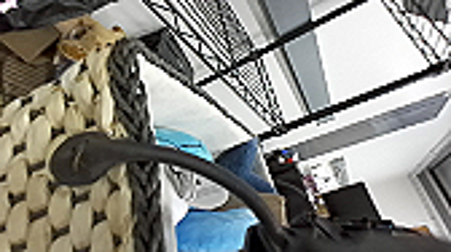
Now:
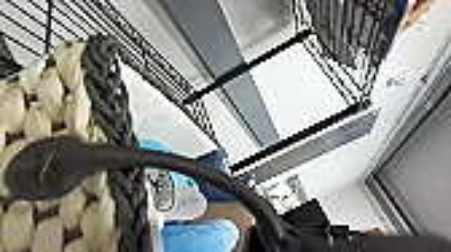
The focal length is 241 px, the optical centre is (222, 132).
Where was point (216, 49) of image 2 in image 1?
[284, 3]
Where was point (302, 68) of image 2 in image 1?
[371, 32]
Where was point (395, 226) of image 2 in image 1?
[449, 229]
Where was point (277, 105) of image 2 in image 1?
[336, 74]
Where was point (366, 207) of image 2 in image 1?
[416, 204]
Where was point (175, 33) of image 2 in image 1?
out of view
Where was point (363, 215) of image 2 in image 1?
[412, 211]
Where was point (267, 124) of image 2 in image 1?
[322, 94]
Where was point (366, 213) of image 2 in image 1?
[415, 209]
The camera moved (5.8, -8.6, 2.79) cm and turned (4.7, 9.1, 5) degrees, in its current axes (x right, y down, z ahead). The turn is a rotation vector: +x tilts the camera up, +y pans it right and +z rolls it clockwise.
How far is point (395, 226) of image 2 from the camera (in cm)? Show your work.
Same point in image 1: (449, 229)
Lens distortion: small
Without the rotation = (449, 229) rotated by (-4.7, -9.1, -5) degrees = (398, 222)
Parallax in y = 222 − 226 = -4 px, too small to triangulate
Depth by eye ≈ 382.7 cm
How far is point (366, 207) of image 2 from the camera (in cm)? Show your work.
Same point in image 1: (416, 204)
Lens distortion: small
Without the rotation = (416, 204) rotated by (-4.7, -9.1, -5) degrees = (369, 203)
Parallax in y = 203 − 207 = -4 px, too small to triangulate
Depth by eye ≈ 419.5 cm
